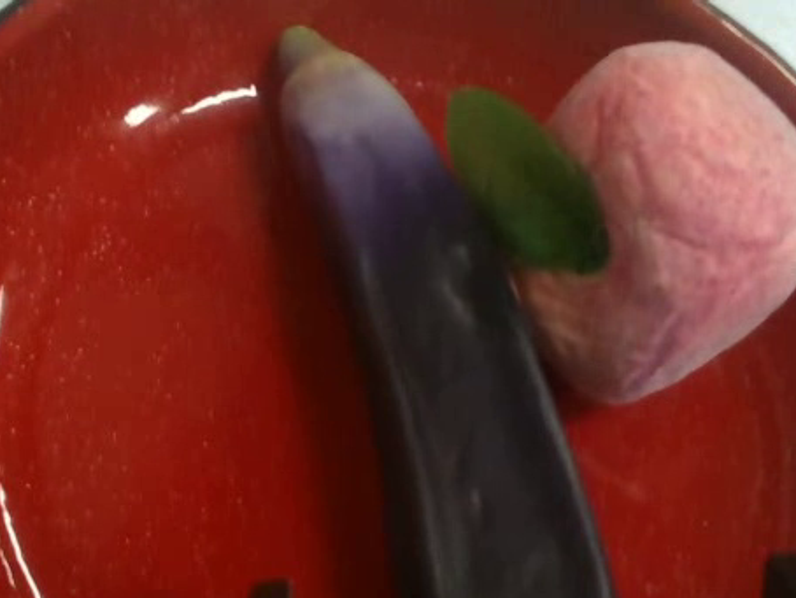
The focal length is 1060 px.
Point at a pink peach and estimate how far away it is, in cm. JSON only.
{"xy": [688, 211], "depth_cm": 20.8}
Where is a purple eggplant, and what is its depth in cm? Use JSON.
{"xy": [469, 476], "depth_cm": 21.1}
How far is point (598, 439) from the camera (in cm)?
25.4
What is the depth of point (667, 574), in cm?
24.6
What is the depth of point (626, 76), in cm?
21.4
